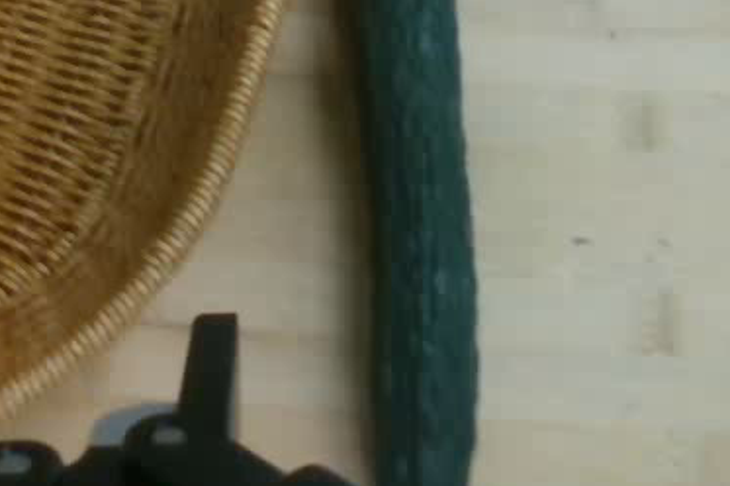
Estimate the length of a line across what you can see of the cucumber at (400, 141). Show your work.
Real size ≈ 3.4 cm
Opposite edges: (362, 144), (464, 136)
Size in the image = sqrt((464 - 362)^2 + (144 - 136)^2) = 102 px
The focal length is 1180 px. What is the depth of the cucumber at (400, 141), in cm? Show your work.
Distance from the camera = focal length * real size / size in the image = 1180 * 3.4 / 102 = 39.3 cm
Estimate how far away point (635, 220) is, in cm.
40.9
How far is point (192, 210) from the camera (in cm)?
33.2
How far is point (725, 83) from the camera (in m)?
0.426
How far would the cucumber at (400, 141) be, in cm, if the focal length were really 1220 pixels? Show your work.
Distance from the camera = focal length * real size / size in the image = 1220 * 3.4 / 102 = 40.7 cm
